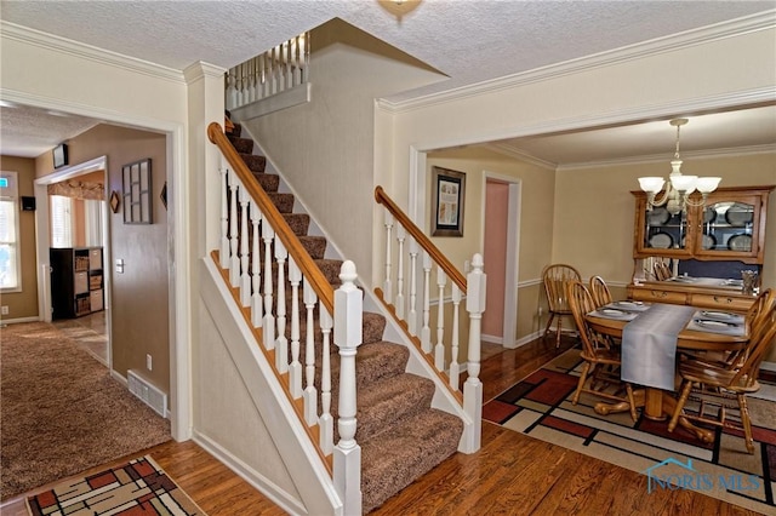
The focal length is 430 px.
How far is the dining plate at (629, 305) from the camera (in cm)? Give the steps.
Edges: (614, 303), (643, 306)
True span ≈ 28.6 cm
Span in pixels = √((643 - 614)² + (306 - 303)²) = 29 px
Depth = focal length × true span / span in pixels = 430 × 28.6 / 29 = 424.1 cm
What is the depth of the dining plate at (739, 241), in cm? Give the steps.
Edges: (727, 242), (752, 242)
True span ≈ 26.4 cm
Span in pixels = 752 - 727 = 25 px
Depth = focal length × true span / span in pixels = 430 × 26.4 / 25 = 454.1 cm
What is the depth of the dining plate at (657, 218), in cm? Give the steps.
Edges: (646, 217), (670, 217)
True span ≈ 27.9 cm
Span in pixels = 670 - 646 = 24 px
Depth = focal length × true span / span in pixels = 430 × 27.9 / 24 = 499.9 cm
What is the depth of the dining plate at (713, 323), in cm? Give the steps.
Edges: (695, 322), (735, 325)
True span ≈ 29.9 cm
Span in pixels = √((735 - 695)² + (325 - 322)²) = 40 px
Depth = focal length × true span / span in pixels = 430 × 29.9 / 40 = 321.4 cm
